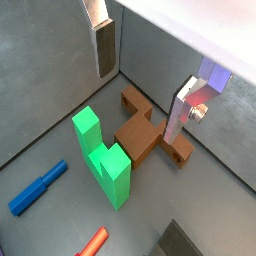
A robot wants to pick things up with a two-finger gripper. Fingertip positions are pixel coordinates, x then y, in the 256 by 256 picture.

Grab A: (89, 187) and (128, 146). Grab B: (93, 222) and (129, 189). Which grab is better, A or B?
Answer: A

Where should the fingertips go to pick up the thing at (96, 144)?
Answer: [[91, 183], [109, 128]]

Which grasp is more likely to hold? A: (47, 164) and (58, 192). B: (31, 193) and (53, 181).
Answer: A

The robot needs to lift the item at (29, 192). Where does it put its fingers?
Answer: [[34, 176], [47, 202]]

